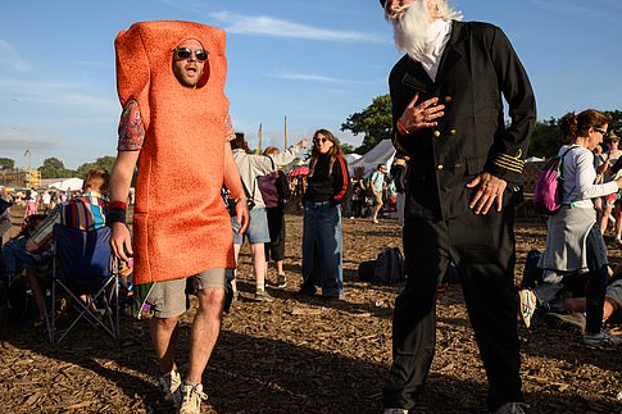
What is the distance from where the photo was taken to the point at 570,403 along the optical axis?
3822mm

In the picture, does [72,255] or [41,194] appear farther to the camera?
[41,194]

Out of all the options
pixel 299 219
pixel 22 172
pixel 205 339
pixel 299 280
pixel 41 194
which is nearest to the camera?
pixel 205 339

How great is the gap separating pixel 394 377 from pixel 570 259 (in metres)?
2.57

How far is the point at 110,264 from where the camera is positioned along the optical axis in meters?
5.45

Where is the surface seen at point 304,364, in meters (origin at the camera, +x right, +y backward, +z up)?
(-0.05, -4.64, -1.27)

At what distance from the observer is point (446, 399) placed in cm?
383

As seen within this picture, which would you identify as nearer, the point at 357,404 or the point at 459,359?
the point at 357,404

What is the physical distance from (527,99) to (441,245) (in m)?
0.91

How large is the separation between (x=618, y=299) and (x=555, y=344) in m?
1.07

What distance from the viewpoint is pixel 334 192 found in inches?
298

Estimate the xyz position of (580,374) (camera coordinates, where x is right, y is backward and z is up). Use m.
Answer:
(2.02, -4.41, -1.26)

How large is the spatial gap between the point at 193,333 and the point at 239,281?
5.46 meters

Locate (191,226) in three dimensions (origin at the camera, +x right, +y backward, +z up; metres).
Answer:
(-0.70, -3.34, -0.11)

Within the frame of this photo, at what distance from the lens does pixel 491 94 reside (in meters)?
3.18

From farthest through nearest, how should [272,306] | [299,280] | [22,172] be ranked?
[22,172] → [299,280] → [272,306]

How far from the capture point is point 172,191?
329 cm

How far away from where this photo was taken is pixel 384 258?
29.0 feet

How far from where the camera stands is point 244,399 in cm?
387

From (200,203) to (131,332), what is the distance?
2.95 m

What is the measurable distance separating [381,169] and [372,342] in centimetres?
1796

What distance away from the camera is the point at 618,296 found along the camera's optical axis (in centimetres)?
587
